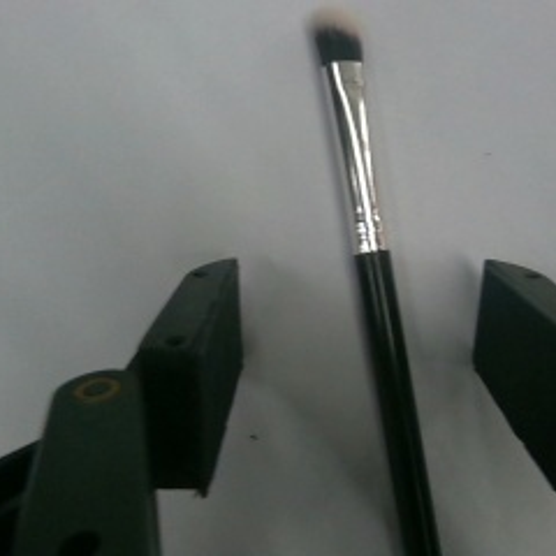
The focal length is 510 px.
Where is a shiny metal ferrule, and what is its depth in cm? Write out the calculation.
Pixel: (344, 72)
Opposite edges: (341, 61), (374, 250)
Size in the image = √((374 - 341)² + (250 - 61)²) = 192 px
Real size ≈ 4.2 cm
Distance = focal length · real size / size in the image = 510 · 4.2 / 192 = 11.2 cm
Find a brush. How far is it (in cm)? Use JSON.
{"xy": [334, 24], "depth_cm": 11.1}
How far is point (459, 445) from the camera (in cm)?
10.8
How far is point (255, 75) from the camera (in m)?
0.110
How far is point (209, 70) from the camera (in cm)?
11.1
